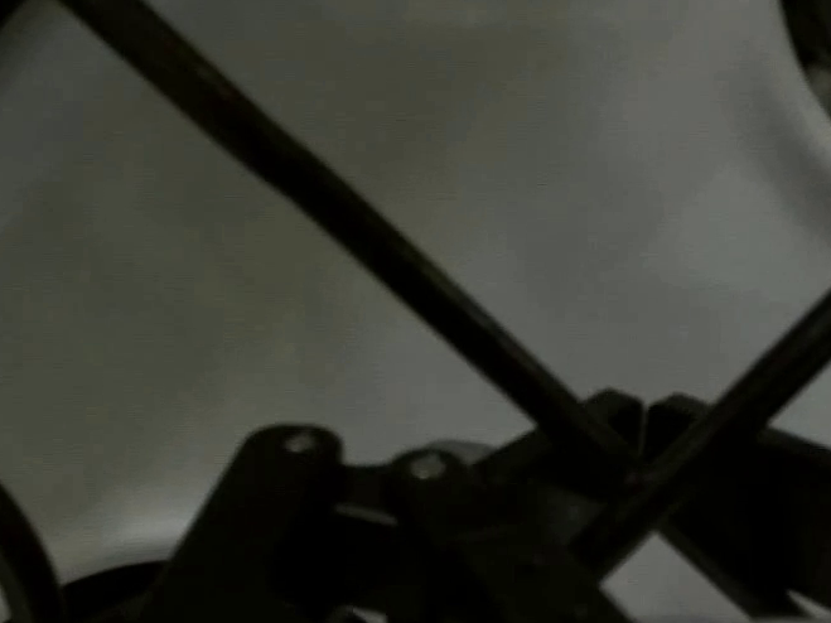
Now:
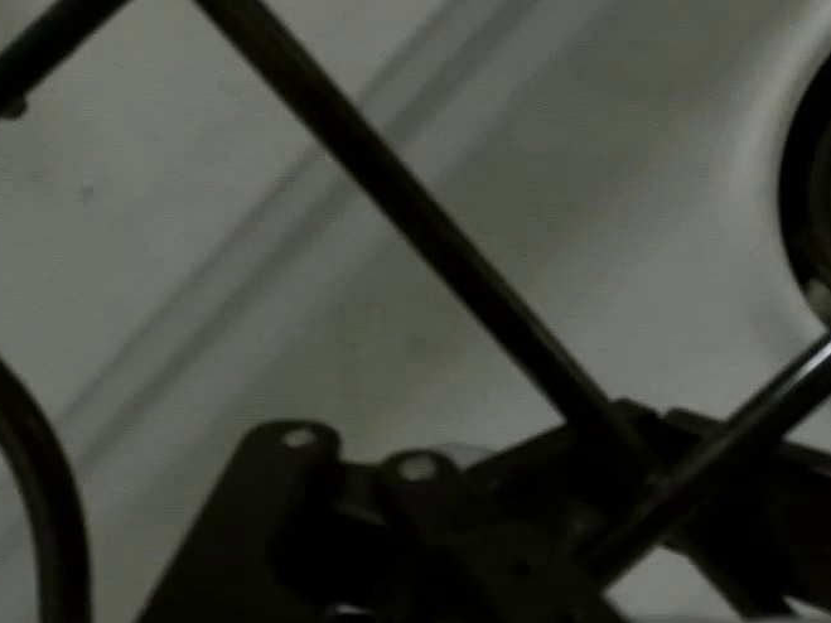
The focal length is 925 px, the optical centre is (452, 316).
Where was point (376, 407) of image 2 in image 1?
[196, 273]
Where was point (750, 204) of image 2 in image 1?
out of view
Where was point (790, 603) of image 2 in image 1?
on the gripper
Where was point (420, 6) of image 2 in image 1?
out of view
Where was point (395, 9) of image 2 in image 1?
out of view
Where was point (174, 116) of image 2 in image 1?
out of view
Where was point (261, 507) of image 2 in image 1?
on the gripper
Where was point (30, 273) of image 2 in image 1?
out of view
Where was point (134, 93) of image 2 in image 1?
out of view
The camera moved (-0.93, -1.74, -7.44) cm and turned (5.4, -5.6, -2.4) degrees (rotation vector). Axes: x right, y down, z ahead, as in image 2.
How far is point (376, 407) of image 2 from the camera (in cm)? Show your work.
Same point in image 1: (196, 273)
Lens distortion: small
Corrected for the turn = (196, 273) rotated by (-5.4, 5.6, 2.4) degrees = (291, 352)
Disparity in x = 291 - 376 = -85 px
Pixels from centre = 291 - 452 = -161 px
Depth = (focal length * move right - pixels from centre * move ahead) / disparity = (925 * (-0.93) - (-161) * (-7.44)) / (-85) = (-860.25 - 1197.84) / (-85) = -2058.09 / (-85) = 24.2 cm
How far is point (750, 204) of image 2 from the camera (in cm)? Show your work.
Same point in image 1: out of view, so can't triangulate
Depth: about 23.0 cm
